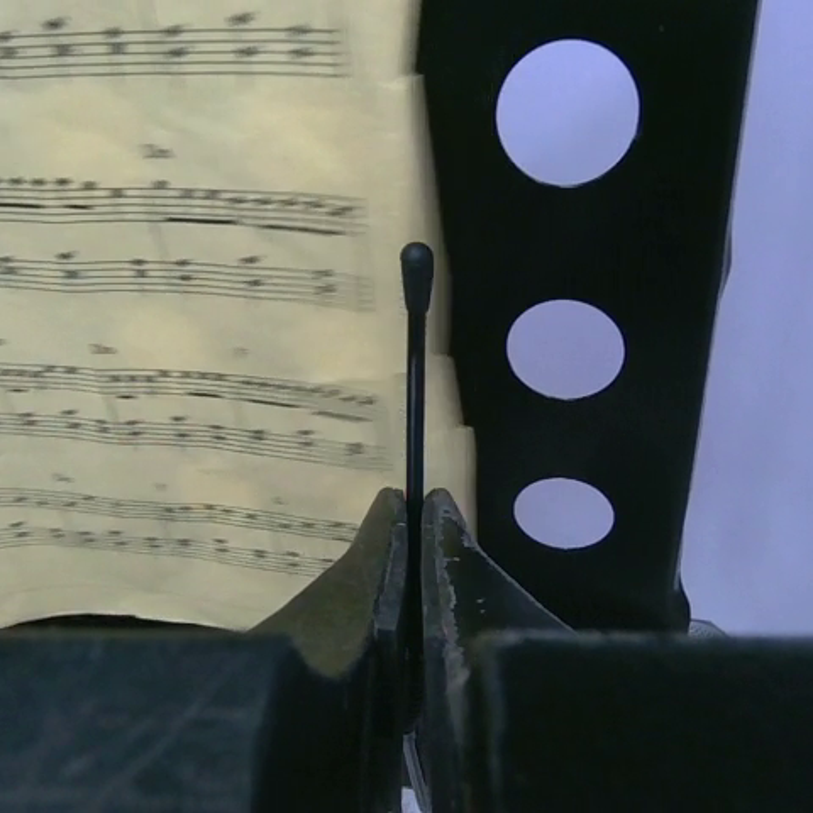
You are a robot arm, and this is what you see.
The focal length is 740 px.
**Should the gripper translate right or left in the image frame to increase separation from the yellow sheet-music page located at x=34, y=339?**
Right.

**Which way — left or right — should the gripper slide to avoid the black perforated music rack located at x=663, y=254?**
Left.

